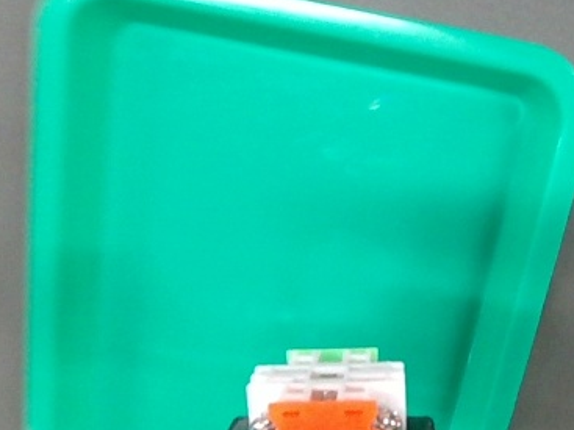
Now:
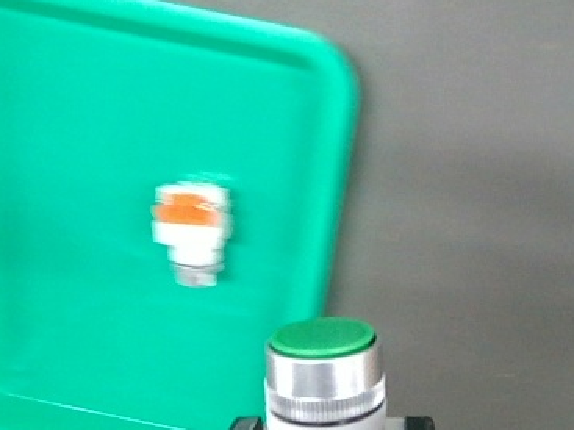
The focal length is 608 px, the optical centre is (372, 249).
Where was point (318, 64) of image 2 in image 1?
[548, 85]
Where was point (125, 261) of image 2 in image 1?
[270, 326]
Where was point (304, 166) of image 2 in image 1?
[502, 210]
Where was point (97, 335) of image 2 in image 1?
[226, 415]
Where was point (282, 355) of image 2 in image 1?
moved
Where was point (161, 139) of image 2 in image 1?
[329, 180]
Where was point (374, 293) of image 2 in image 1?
[572, 360]
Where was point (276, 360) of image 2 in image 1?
moved
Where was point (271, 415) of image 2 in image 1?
moved
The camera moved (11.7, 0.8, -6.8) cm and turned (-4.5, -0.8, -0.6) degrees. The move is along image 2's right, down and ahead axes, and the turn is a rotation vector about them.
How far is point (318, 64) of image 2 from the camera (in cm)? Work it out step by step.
Match in image 1: (548, 85)
Lens distortion: small
Corrected for the turn = (548, 85) rotated by (4.5, 0.8, 0.6) degrees = (564, 34)
Parallax in x = 564 − 318 = 246 px
Pixels from centre = 564 − 372 = 192 px
Depth = (focal length × move right − pixels from centre × move ahead) / parallax = (608 × 11.7 − 192 × (-6.8)) / 246 = (7113.6 − (-1305.6)) / 246 = 8419.2 / 246 = 34.2 cm
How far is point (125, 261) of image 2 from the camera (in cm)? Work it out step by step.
Match in image 1: (270, 326)
Lens distortion: small
Corrected for the turn = (270, 326) rotated by (4.5, 0.8, 0.6) degrees = (279, 277)
Parallax in x = 279 − 125 = 154 px
Pixels from centre = 279 − 372 = -93 px
Depth = (focal length × move right − pixels from centre × move ahead) / parallax = (608 × 11.7 − (-93) × (-6.8)) / 154 = (7113.6 − 632.4) / 154 = 6481.2 / 154 = 42.1 cm
